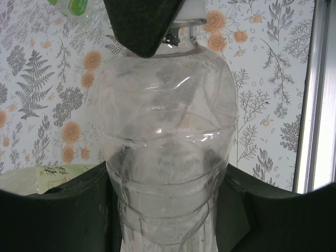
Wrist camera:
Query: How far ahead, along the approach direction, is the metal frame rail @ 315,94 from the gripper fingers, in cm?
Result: 14.2
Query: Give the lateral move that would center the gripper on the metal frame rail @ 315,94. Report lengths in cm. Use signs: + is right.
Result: 20.9
